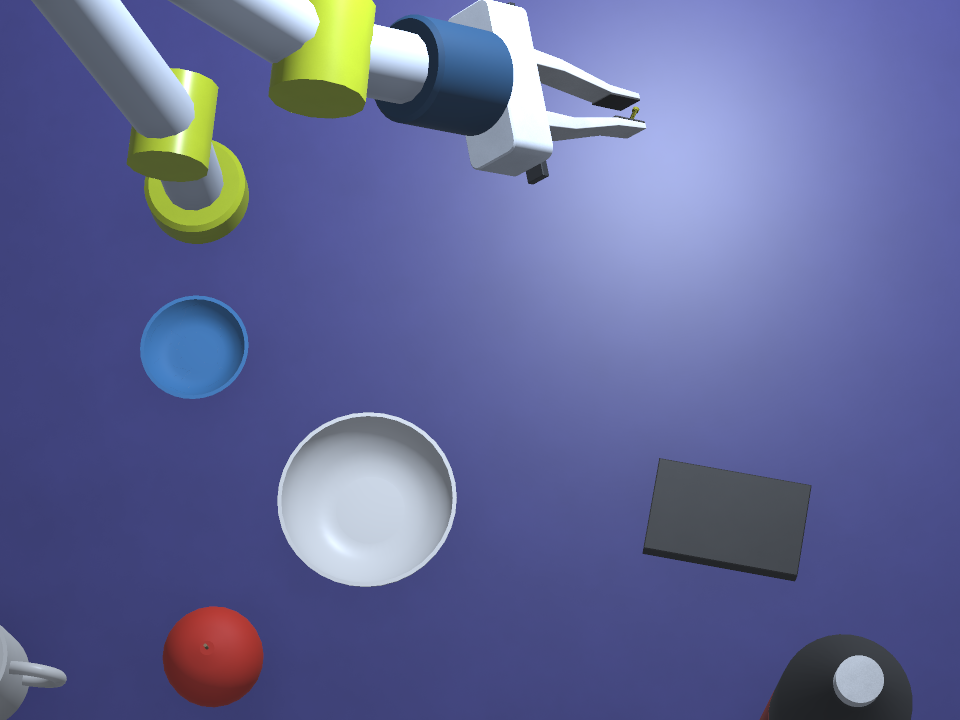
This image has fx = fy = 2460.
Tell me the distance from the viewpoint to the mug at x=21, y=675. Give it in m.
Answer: 1.84
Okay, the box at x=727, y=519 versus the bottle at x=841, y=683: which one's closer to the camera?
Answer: bottle
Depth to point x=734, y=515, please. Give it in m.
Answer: 1.87
